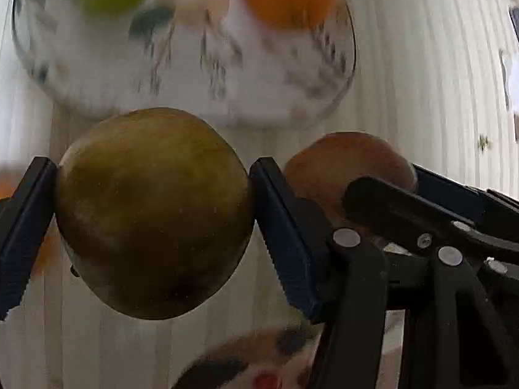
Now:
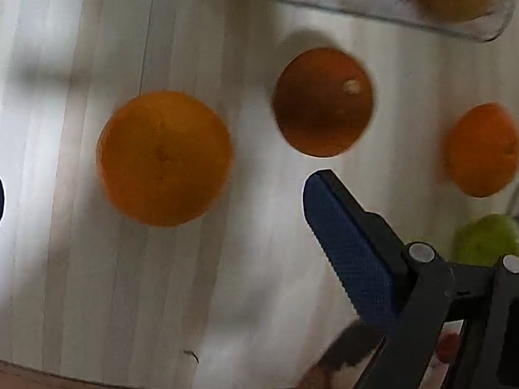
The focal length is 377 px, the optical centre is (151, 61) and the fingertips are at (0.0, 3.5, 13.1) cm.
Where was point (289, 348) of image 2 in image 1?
[141, 379]
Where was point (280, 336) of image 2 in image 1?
[131, 369]
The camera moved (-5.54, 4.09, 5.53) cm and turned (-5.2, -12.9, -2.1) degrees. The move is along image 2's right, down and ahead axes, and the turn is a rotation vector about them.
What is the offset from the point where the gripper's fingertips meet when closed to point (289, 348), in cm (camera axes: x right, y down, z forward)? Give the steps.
In image 1: (141, 379)
Lens distortion: too large to triangulate
Depth ≈ 17.9 cm
Right of the camera ≈ 8.9 cm
Down from the camera ≈ 18.6 cm
From the fingertips = (right, down, depth) - fingertips = (8.9, 18.6, 17.9) - (0.0, 3.5, 13.1) = (8.9, 15.1, 4.8) cm
Between the fingers? no
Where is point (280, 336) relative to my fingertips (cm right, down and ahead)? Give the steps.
In image 1: (131, 369)
Lens distortion: too large to triangulate
Depth ≈ 18.1 cm
Right of the camera ≈ 8.1 cm
Down from the camera ≈ 17.4 cm
From the fingertips = (right, down, depth) - fingertips = (8.1, 17.4, 18.1) - (0.0, 3.5, 13.1) = (8.1, 13.9, 5.0) cm
Between the fingers? no
